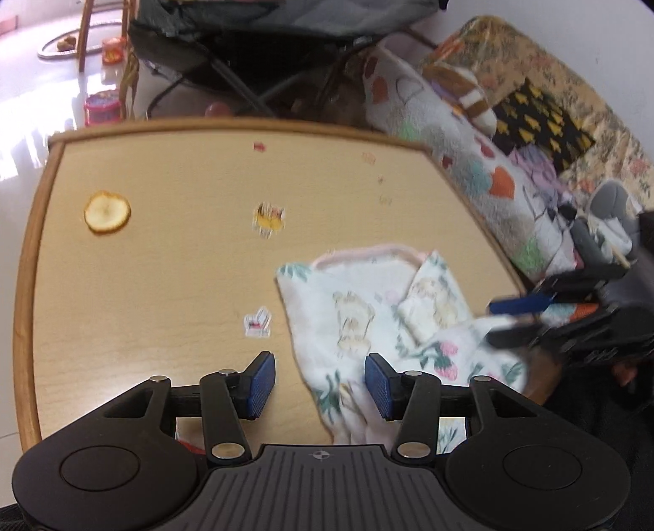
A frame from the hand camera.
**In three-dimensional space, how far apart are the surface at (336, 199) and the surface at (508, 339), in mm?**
194 mm

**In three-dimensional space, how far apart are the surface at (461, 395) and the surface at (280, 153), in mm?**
276 mm

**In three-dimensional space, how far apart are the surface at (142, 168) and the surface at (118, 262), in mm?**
97 mm

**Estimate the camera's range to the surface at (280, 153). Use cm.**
30.1 cm

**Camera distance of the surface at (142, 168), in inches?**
8.8 in

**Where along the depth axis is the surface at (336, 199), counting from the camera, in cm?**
29.1 cm

